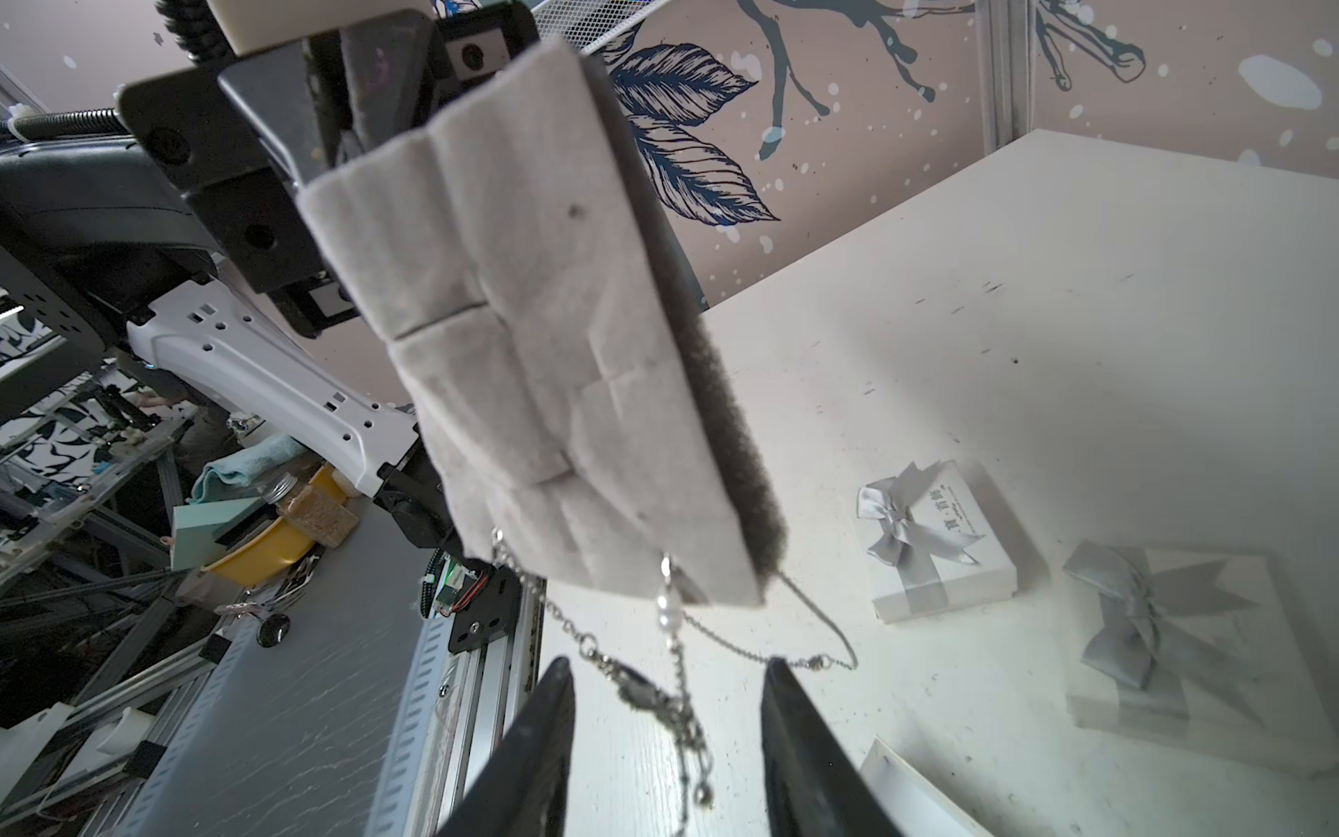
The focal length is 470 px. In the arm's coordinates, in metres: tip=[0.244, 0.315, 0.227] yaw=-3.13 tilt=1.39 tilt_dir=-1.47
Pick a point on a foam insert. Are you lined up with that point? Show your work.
Foam insert: pixel (542, 326)
Spot straight below the gripper: (668, 681)
Error right in the picture ≈ 0.013 m, ignoring height (the point only appears left of the landing spot because of the viewpoint)
Error up in the picture ≈ 0.010 m
Picture right, in the arm's axes = (cos(yaw), sin(yaw)) = (cos(-3.13), sin(-3.13)) = (-1.000, -0.012)
Picture up, in the arm's axes = (-sin(yaw), cos(yaw)) = (0.012, -1.000)
Move = error right × picture right + error up × picture up = 0.013 × (-1.000, -0.012) + 0.010 × (0.012, -1.000) = (-0.013, -0.010) m
Target = tip + move = (0.244, 0.315) + (-0.013, -0.010) = (0.231, 0.305) m
Length of the move = √((-0.013)² + (-0.010)²) = 0.016 m
Lined up (within 0.02 m)? 0.016 < 0.02, so yes
